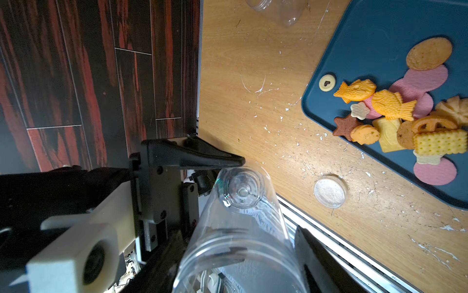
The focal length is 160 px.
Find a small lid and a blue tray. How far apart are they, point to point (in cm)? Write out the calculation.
Small lid: at (329, 187), depth ≈ 36.8 cm
Blue tray: at (381, 28), depth ≈ 26.9 cm
Gap in the image plane ≈ 26.9 cm
Depth gap = 36.8 - 26.9 = 9.9 cm
Straight-line distance = √(gap in the image plane² + depth gap²) = √(26.9² + 9.9²) = 28.7 cm
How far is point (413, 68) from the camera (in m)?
0.245
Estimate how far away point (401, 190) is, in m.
0.285
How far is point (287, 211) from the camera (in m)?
0.460
